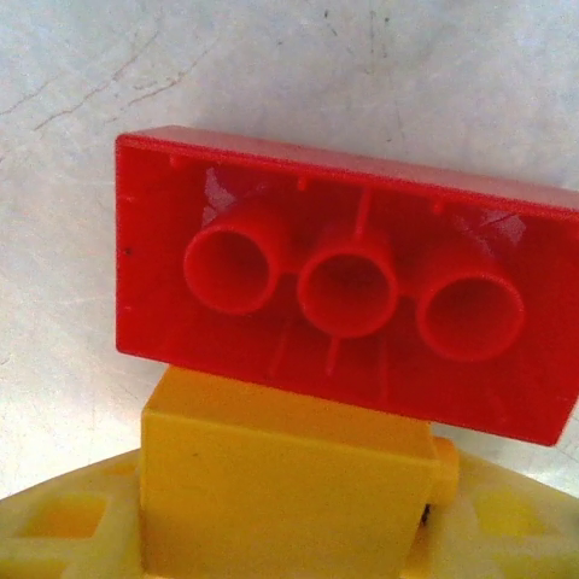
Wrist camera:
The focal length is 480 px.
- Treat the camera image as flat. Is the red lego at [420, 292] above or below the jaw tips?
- above
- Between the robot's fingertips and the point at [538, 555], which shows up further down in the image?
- the point at [538, 555]
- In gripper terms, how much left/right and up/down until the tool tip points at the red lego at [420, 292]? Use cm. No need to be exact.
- right: 2 centimetres, up: 5 centimetres
